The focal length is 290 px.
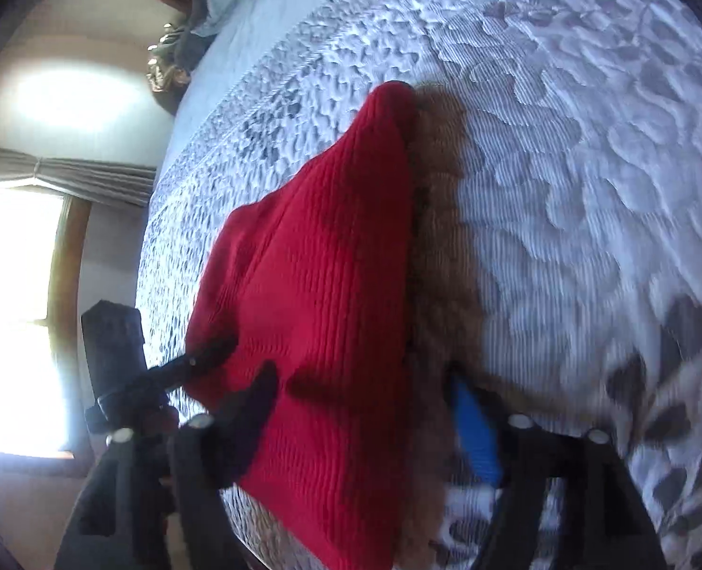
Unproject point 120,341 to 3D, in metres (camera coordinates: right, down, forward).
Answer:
(-0.221, 0.052, 0.210)

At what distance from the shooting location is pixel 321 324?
0.117m

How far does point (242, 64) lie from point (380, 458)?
0.734 meters

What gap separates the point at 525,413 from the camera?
88 mm

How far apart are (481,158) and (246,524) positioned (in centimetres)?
42.5

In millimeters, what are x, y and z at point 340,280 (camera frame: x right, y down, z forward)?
(-4, -2, 115)

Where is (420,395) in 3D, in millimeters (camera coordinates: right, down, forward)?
(31, 50, 123)

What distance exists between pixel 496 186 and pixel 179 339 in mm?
510

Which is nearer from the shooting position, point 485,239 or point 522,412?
point 522,412

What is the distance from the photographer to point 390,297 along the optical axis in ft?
0.388

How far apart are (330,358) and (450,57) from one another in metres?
0.185

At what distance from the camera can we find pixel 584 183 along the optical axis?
81 millimetres

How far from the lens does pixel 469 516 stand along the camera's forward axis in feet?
0.304

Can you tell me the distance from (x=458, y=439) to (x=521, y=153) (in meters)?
0.127

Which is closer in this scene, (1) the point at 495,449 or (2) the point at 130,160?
(1) the point at 495,449

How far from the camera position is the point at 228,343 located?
0.669ft

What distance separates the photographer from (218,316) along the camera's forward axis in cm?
22.2

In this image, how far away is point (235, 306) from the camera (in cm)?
21.0

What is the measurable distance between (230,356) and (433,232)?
16.9 centimetres

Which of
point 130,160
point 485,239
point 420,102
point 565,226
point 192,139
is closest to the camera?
point 565,226

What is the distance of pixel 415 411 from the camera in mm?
123

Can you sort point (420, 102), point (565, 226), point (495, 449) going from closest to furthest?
point (495, 449), point (565, 226), point (420, 102)

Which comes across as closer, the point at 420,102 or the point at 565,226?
the point at 565,226
